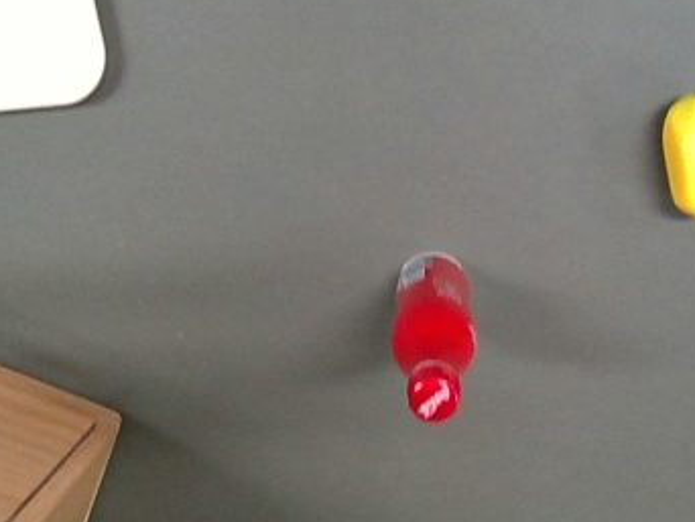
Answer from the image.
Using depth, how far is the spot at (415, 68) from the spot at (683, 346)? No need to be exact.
0.29 m
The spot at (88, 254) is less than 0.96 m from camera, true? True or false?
true
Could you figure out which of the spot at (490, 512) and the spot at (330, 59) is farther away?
the spot at (490, 512)
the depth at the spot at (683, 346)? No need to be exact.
0.57 m
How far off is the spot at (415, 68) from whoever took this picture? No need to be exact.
0.54 m
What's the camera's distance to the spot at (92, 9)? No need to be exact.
0.54 m
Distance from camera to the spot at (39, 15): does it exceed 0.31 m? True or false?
true
